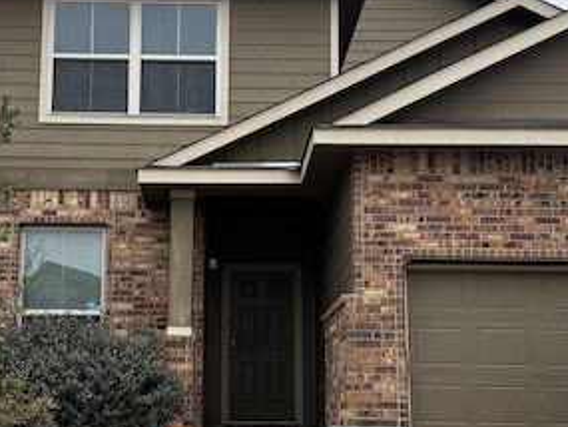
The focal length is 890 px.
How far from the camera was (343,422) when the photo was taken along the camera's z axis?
861cm

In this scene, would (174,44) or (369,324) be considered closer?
(369,324)

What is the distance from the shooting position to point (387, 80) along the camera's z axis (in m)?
11.4

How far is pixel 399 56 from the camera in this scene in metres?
11.1

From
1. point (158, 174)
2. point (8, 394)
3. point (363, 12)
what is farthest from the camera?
point (363, 12)

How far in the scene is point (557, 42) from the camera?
9.65m

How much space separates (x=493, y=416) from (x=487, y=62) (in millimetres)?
3542

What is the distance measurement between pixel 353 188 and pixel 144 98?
12.9ft

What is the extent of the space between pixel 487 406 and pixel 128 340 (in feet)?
13.7

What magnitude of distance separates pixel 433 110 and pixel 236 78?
11.6 ft

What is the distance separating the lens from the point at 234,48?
39.4ft

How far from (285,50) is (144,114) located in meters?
2.09

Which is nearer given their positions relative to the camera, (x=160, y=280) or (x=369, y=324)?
(x=369, y=324)

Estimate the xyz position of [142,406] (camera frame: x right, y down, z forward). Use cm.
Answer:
(-153, 207, 945)

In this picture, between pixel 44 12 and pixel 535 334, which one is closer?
pixel 535 334

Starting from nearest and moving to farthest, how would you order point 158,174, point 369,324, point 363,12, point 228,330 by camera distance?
point 369,324 → point 158,174 → point 228,330 → point 363,12

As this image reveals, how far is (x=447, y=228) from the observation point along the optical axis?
8.87m

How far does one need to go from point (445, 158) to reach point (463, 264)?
107 centimetres

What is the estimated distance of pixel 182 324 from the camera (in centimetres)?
1045

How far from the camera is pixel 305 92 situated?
10.5 m

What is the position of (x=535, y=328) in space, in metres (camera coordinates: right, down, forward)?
(2.42, 1.11, 8.72)

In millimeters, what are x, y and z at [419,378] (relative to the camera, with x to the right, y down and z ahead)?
(1303, 1590, 8612)

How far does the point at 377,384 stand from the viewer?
8.53 m
